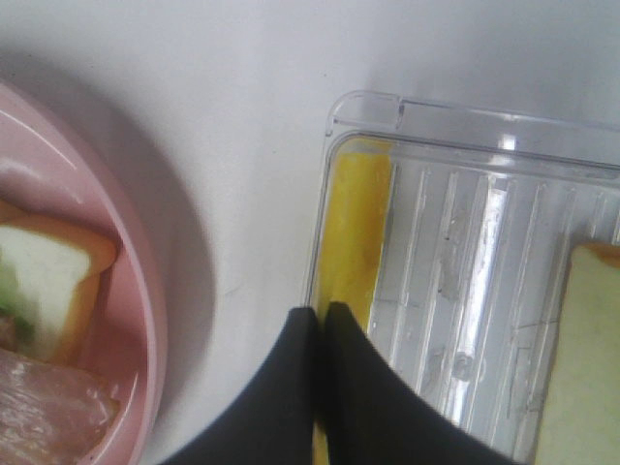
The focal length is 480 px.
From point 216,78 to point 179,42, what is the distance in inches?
0.75

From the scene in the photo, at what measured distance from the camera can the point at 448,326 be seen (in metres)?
0.196

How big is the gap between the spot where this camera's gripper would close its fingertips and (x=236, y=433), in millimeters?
53

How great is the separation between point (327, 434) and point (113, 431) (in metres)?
0.131

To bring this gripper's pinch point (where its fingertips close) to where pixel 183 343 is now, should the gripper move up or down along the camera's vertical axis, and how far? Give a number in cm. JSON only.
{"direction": "down", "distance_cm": 2.3}

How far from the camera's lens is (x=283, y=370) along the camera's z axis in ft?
0.285

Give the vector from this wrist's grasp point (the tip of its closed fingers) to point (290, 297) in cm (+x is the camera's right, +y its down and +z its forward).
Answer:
(-0.8, 0.3, 7.8)

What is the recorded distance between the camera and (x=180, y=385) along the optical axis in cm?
20.6

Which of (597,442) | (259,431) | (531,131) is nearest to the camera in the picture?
(259,431)

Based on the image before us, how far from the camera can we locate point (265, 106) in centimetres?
18.6

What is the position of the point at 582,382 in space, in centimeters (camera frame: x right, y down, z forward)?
(9.4, 5.8, 17.0)

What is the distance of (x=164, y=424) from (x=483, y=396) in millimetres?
135

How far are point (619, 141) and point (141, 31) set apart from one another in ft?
0.600

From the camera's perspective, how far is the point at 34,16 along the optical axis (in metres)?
0.186

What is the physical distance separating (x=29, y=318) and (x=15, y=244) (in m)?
0.027

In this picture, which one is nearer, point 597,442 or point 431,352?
point 597,442

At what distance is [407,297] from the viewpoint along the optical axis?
0.195 metres

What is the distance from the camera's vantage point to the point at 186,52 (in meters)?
0.185

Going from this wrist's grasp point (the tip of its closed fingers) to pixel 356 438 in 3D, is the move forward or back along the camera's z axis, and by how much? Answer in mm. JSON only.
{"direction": "back", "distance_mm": 54}

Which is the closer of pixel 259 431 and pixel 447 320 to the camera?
pixel 259 431

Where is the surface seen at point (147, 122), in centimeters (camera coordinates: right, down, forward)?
(-6.3, -3.6, 19.0)

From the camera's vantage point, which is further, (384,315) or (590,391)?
(384,315)

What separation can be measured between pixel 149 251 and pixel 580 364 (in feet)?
0.525

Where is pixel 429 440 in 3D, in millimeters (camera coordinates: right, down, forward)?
(16, 30, 65)

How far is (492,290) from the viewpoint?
0.193 meters

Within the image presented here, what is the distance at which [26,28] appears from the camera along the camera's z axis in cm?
18.7

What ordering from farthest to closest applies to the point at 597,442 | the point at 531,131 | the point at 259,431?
the point at 531,131
the point at 597,442
the point at 259,431
